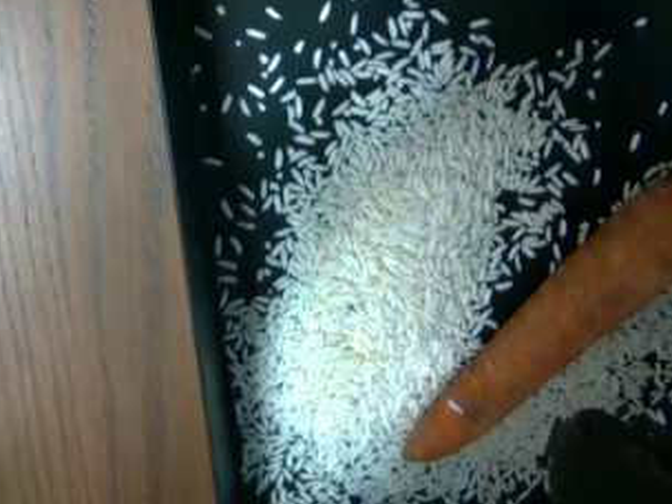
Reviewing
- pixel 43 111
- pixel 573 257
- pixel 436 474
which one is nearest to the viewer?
pixel 43 111

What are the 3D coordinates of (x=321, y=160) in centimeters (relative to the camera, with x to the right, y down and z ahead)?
(-0.5, -3.0, 23.4)

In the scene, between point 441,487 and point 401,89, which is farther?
point 441,487

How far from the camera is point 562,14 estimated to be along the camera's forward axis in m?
0.240

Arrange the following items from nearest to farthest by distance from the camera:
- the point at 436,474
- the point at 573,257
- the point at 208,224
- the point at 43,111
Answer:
the point at 43,111 → the point at 208,224 → the point at 573,257 → the point at 436,474

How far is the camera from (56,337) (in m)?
0.233

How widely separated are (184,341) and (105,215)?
0.052 m

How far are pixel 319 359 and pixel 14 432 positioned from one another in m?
0.109

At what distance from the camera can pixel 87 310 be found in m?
0.233

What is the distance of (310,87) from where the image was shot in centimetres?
22.7

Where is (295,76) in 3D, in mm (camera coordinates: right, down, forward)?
(-13, -55, 225)

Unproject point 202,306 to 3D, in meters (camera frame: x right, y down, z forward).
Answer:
(-0.045, 0.018, 0.236)

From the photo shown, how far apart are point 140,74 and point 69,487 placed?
0.483 feet

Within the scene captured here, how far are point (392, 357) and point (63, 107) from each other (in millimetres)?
140

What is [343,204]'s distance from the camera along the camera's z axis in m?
0.240

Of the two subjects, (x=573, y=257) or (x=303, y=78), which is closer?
(x=303, y=78)

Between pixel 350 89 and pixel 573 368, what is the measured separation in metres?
0.131

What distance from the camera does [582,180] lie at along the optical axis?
0.258 m

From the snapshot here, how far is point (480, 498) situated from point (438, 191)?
0.119 meters

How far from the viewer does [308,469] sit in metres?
0.265

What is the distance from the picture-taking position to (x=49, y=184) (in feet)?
0.715

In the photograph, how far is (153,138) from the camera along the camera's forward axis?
0.728ft
